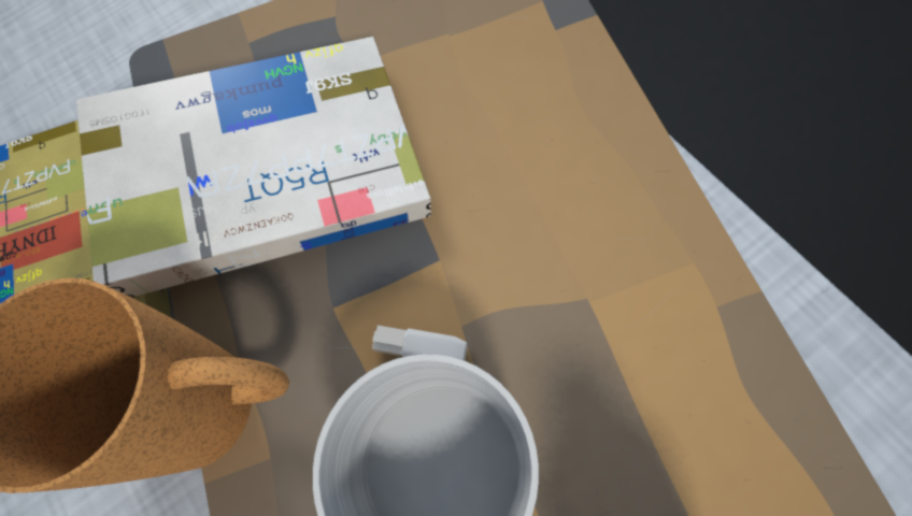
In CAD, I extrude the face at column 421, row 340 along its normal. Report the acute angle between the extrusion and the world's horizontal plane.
88 deg
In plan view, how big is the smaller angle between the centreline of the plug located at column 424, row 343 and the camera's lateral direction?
11 deg
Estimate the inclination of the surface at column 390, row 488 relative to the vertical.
90 deg
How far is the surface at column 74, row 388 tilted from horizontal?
86 deg
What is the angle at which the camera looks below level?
69 deg
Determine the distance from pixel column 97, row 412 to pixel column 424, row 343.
0.151 m
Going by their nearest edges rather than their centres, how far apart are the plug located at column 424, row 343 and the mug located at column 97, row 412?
0.042 m
